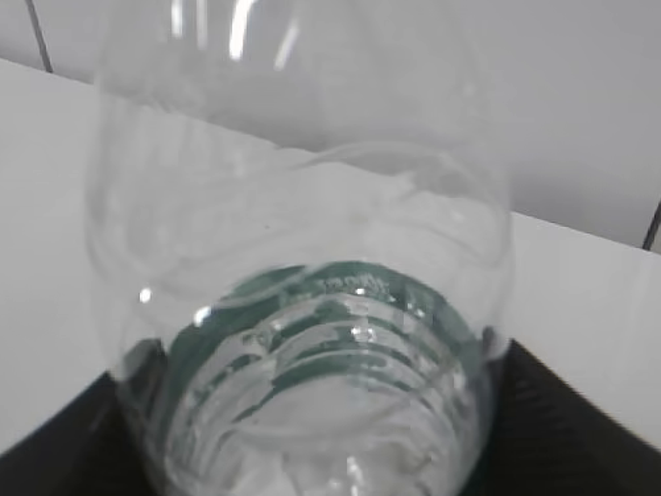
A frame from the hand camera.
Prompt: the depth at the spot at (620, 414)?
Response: 25 centimeters

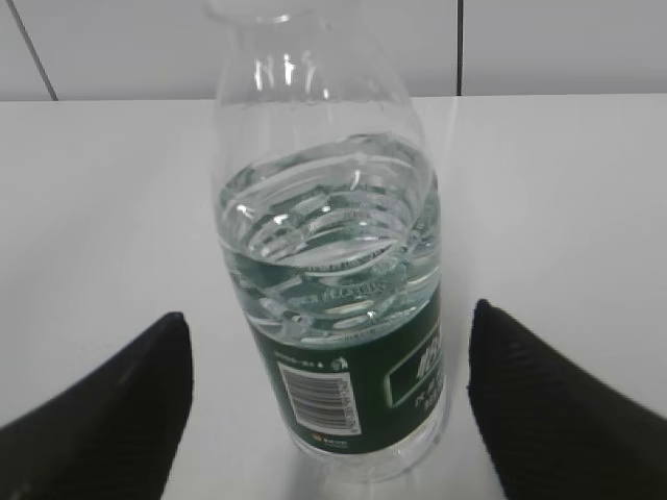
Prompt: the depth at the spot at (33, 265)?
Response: 31 centimeters

